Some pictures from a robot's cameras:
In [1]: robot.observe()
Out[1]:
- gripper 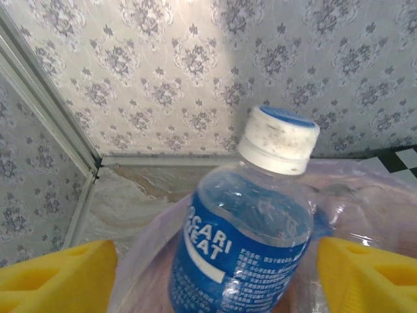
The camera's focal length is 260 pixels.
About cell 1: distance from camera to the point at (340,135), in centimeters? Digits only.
50.5
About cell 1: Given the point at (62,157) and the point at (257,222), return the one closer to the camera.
point at (257,222)
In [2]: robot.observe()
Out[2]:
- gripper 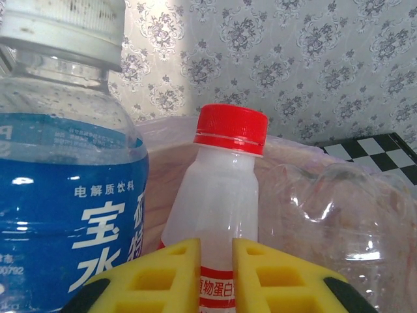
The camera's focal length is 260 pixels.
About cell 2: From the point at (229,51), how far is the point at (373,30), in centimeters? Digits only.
21.1
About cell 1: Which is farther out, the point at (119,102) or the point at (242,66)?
point at (119,102)
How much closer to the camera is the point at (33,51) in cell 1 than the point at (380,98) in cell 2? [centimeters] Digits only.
9.6
